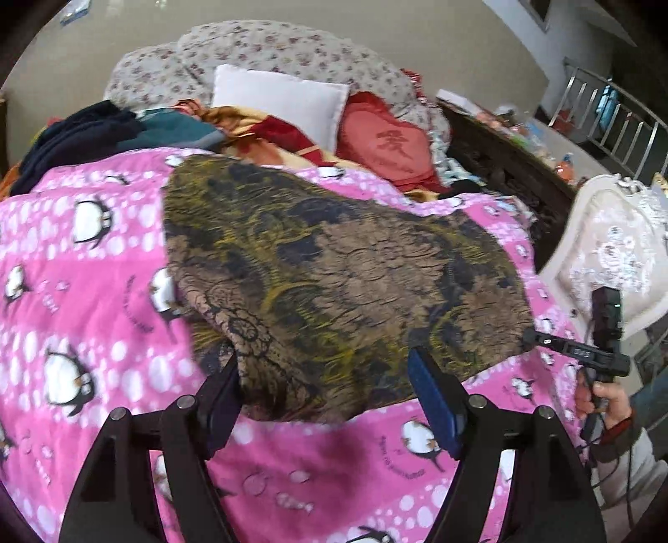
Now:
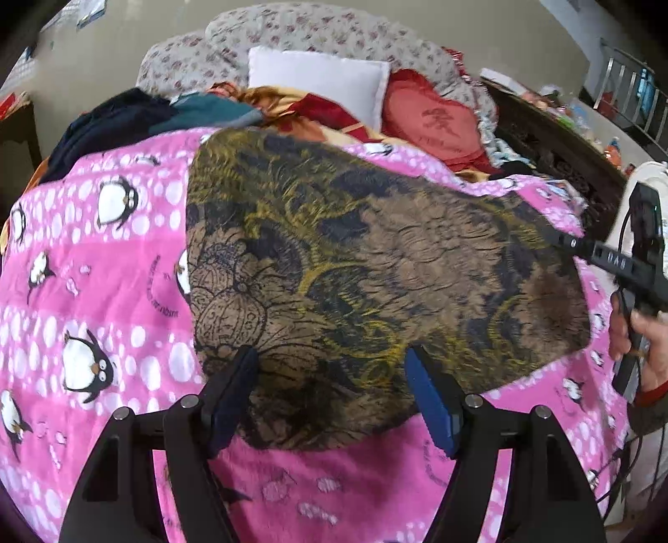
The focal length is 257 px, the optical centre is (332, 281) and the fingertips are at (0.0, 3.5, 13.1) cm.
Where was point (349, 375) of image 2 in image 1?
[308, 379]
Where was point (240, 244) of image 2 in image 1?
[209, 267]
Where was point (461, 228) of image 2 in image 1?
[405, 249]
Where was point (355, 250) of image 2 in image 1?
[309, 272]
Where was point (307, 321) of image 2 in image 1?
[269, 334]
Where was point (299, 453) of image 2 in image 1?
[272, 449]
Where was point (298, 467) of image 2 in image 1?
[273, 462]
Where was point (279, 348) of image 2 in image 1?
[247, 358]
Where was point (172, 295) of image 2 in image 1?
[147, 313]
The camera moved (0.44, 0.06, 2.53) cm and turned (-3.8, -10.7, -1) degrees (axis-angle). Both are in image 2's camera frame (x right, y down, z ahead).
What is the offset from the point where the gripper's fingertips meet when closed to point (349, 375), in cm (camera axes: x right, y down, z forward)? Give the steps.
Match in image 1: (308, 379)
Lens distortion: too large to triangulate
Depth ≈ 14.0 cm
Right of the camera ≈ 1.0 cm
Down from the camera ≈ 5.4 cm
Offset = (right, down, depth) - fingertips = (1.0, 5.4, 14.0) - (0.0, 3.5, 13.1) = (1.0, 1.9, 0.9) cm
Would closing now pinch that exact spot? no
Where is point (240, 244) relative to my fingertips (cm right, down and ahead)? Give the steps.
Match in image 1: (209, 267)
Lens distortion: too large to triangulate
Depth ≈ 14.8 cm
Right of the camera ≈ -5.6 cm
Down from the camera ≈ -2.2 cm
Offset = (right, down, depth) - fingertips = (-5.6, -2.2, 14.8) - (0.0, 3.5, 13.1) = (-5.6, -5.7, 1.7) cm
Would closing now pinch that exact spot? no
